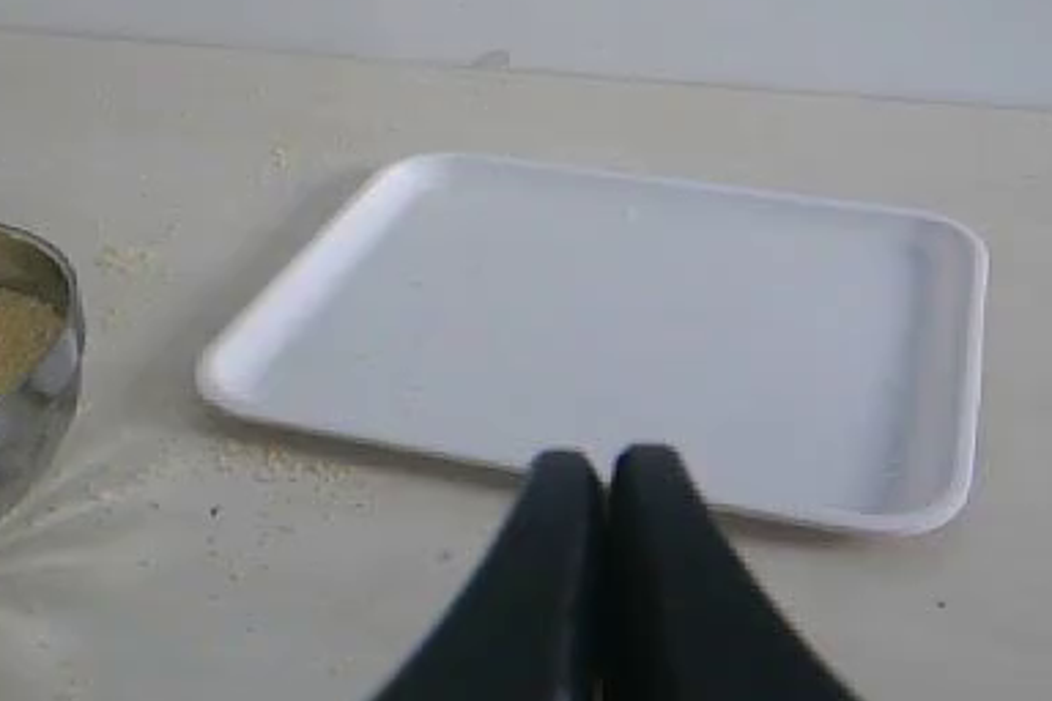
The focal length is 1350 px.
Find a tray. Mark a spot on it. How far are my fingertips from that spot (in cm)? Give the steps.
Where the fingertips would meet: at (607, 543), depth ≈ 12.0 cm
Tray: at (489, 310), depth ≈ 52.2 cm
Forward = object depth − fingertip depth = 52.2 − 12.0 = 40.2 cm
Right of the fingertips ≈ -4.8 cm
Down from the fingertips ≈ 1.7 cm
Distance = √(forward² + right² + down²) = √(40.2² + (-4.8)² + 1.7²) = 40.5 cm
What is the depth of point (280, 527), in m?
0.420
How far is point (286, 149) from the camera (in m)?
0.649
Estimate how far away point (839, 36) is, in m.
0.680
